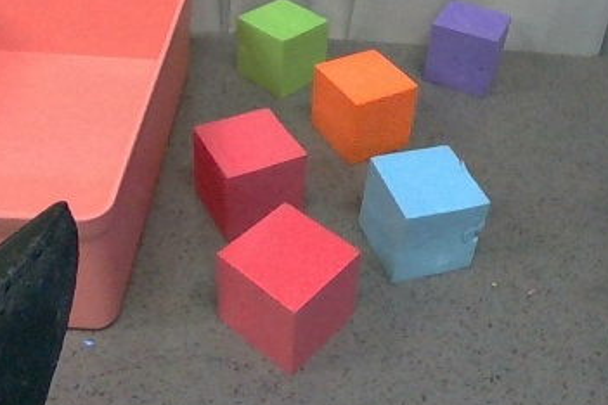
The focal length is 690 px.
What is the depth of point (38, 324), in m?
0.09
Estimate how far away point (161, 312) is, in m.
0.42
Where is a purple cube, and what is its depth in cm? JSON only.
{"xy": [468, 33], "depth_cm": 62.8}
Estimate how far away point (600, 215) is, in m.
0.52
